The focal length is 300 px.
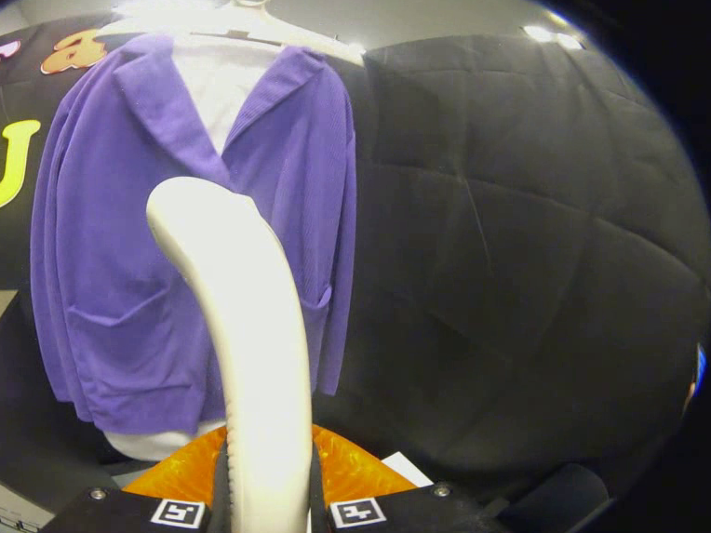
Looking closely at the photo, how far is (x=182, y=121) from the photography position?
24.6cm

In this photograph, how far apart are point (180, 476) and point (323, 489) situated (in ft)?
0.163

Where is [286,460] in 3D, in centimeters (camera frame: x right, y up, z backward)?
(-1.9, -7.7, -8.4)

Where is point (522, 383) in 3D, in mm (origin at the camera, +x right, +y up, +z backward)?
(402, -275, -570)

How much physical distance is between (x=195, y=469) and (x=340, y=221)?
361 millimetres

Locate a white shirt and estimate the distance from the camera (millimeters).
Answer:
(218, 90), 273 millimeters

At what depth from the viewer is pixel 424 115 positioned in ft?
2.446

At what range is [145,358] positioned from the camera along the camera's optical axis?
0.926ft

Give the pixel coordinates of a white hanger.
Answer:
(250,6)

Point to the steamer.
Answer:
[246, 360]

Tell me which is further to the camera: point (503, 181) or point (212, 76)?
point (503, 181)

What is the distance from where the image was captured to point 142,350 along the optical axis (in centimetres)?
27.9

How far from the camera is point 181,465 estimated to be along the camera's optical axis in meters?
0.073

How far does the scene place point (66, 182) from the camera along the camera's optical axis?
0.640ft

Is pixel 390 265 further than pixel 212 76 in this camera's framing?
Yes

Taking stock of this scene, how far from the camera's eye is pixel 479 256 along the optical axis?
0.673 m

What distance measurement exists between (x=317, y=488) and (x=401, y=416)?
2.840ft

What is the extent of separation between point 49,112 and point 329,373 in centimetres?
107.7

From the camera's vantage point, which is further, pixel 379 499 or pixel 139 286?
pixel 139 286

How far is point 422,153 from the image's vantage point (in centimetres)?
77.0
